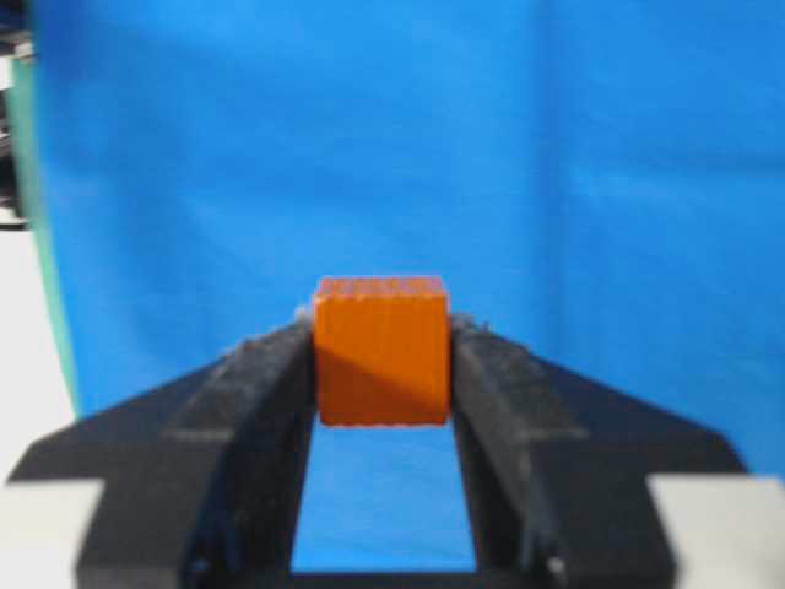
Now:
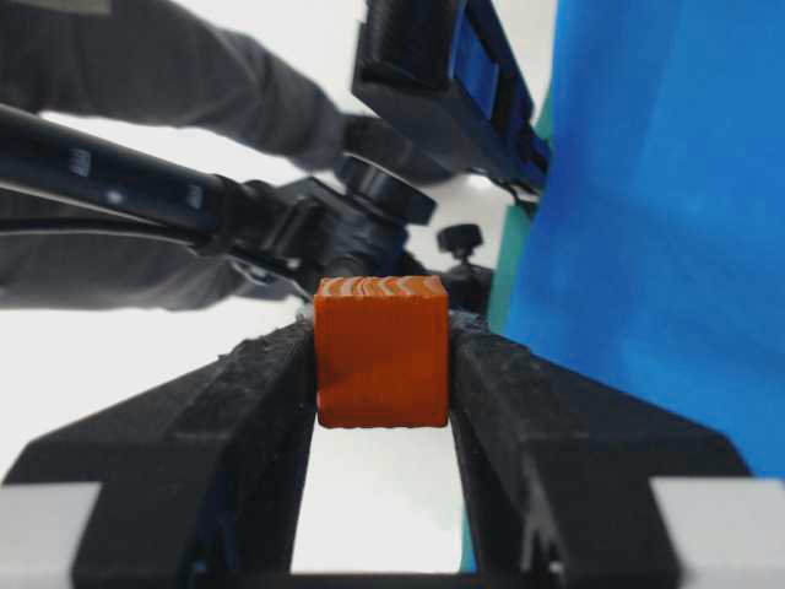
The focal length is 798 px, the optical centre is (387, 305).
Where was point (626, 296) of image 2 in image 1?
[182, 141]
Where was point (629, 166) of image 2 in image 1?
out of view
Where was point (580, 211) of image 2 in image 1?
[109, 51]
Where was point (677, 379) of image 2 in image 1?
[252, 222]
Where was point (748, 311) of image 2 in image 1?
[306, 135]
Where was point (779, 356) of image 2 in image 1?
[343, 178]
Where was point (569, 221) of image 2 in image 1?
[97, 64]
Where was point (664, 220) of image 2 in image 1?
[204, 47]
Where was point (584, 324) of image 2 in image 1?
[144, 180]
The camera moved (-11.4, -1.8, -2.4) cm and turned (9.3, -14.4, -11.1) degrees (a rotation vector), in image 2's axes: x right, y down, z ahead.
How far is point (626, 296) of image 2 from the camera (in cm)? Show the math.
Match in image 1: (182, 141)
Lens distortion: small
With the camera's turn undone = (182, 141) rotated by (-9.3, 14.4, 11.1) degrees = (409, 260)
Disparity in x = 409 - 626 = -217 px
Pixels from centre = 409 - 387 = 22 px
Depth = (focal length * move right - pixels from centre * move ahead) / disparity = (798 * (-11.4) - 22 * (-2.4)) / (-217) = (-9097.2 - (-52.8)) / (-217) = -9044.4 / (-217) = 41.7 cm
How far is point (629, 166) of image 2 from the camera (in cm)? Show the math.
Match in image 1: out of view, so can't triangulate
Depth by eye ~ 41.9 cm
